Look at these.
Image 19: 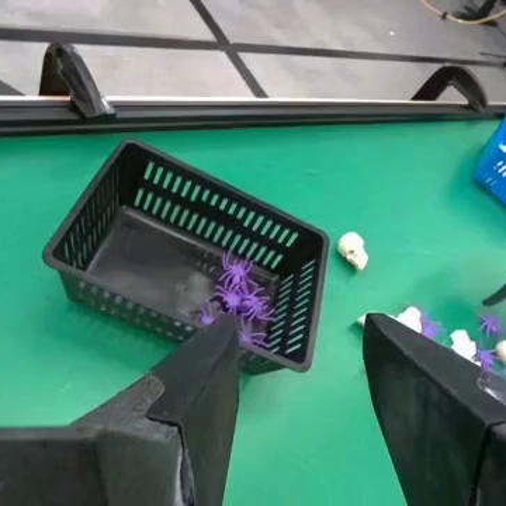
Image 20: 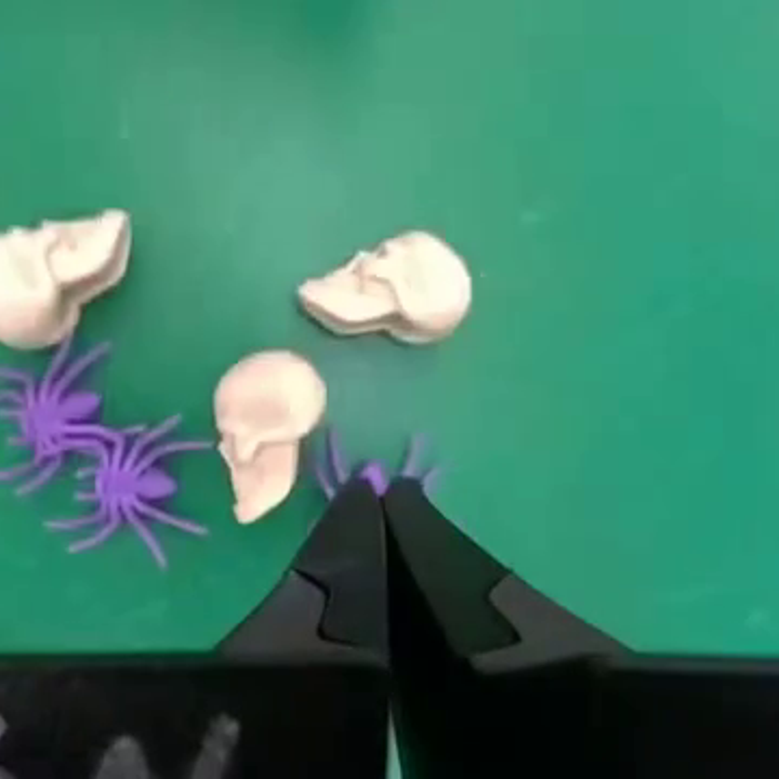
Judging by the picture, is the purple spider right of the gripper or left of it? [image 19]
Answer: right
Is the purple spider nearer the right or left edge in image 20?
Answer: left
